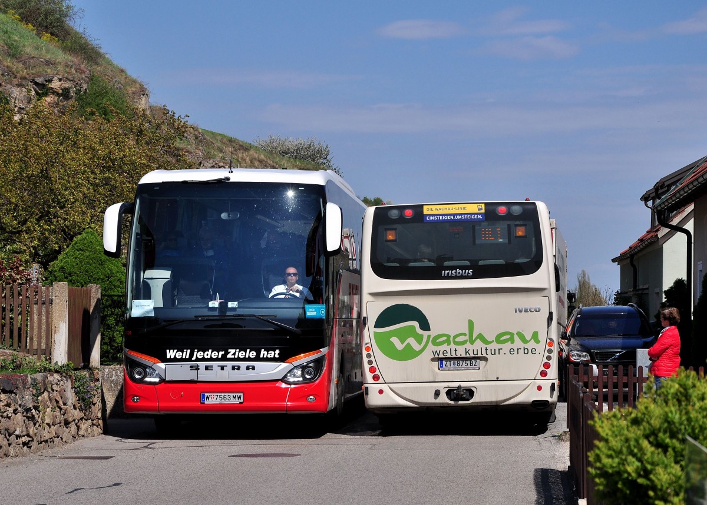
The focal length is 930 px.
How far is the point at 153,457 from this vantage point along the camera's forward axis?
11.0 m

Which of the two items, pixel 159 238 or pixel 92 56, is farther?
pixel 92 56

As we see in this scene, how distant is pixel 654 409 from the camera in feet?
12.8

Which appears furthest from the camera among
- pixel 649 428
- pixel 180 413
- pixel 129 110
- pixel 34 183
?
pixel 129 110

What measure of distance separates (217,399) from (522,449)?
3945 mm

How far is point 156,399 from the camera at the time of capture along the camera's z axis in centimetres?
1227

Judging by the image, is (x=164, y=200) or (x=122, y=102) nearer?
(x=164, y=200)

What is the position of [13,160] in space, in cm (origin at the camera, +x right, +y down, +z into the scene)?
(-1005, -271, 2759)

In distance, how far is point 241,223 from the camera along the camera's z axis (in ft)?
41.4

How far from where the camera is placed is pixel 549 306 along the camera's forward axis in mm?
12500

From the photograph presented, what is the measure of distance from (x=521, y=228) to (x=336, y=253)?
8.58 feet

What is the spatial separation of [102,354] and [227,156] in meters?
62.0

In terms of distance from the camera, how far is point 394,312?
12.8 meters

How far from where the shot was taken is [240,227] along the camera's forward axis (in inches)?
496

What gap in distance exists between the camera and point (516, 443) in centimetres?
1212

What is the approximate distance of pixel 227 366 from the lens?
12.2m

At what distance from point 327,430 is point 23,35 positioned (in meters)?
49.9

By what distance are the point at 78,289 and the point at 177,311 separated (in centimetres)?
303

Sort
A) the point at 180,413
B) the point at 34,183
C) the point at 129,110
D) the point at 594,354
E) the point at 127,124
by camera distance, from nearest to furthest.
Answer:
the point at 180,413, the point at 594,354, the point at 34,183, the point at 127,124, the point at 129,110

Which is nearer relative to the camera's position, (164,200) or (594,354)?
(164,200)

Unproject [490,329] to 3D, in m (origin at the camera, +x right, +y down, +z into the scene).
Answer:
(1.85, 1.05, 12.62)

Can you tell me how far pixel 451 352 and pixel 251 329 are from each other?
2729 mm

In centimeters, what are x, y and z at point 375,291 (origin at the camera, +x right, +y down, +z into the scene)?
(30, 53, 1280)
